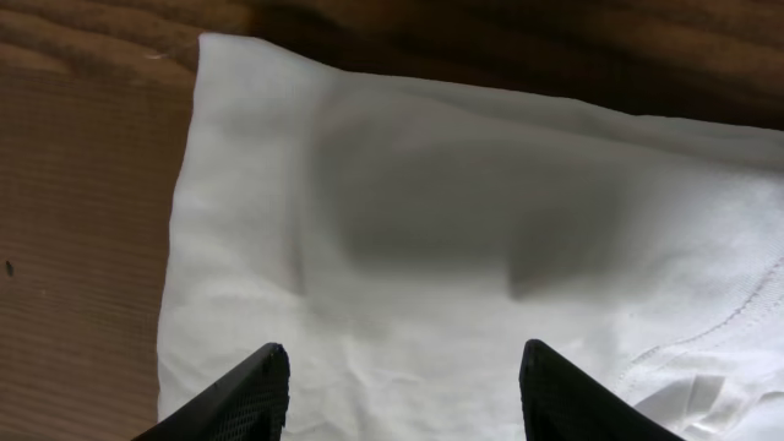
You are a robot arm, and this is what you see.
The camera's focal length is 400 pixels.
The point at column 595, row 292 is 1.6 cm above the tabletop.
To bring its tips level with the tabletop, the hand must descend 6.5 cm.
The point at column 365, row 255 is 1.6 cm above the tabletop.
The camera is 15.0 cm above the tabletop.
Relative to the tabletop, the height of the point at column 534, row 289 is 1.6 cm.
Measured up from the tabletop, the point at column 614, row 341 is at 1.5 cm.
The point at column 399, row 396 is 1.6 cm above the tabletop.
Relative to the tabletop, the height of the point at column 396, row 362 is 1.6 cm.
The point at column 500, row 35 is 0.0 cm above the tabletop.
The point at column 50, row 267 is 0.0 cm above the tabletop.
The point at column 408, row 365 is 1.6 cm above the tabletop.
